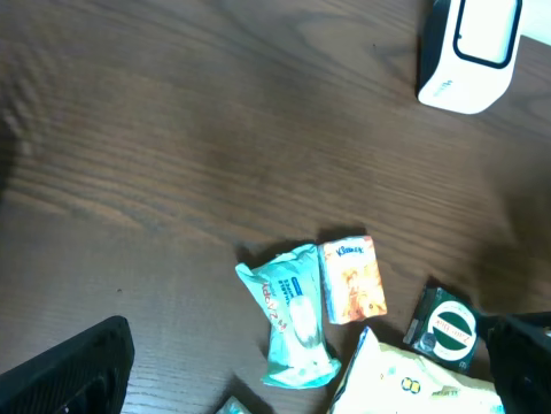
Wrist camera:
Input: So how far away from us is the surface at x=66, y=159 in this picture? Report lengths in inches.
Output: 13.3 in.
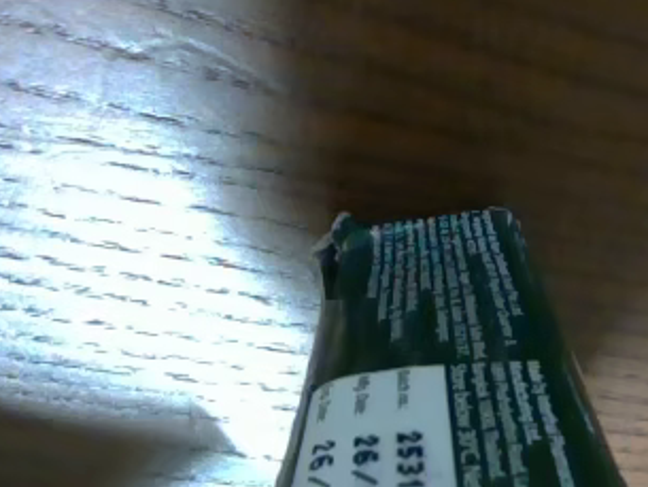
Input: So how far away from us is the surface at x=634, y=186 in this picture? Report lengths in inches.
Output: 3.5 in.
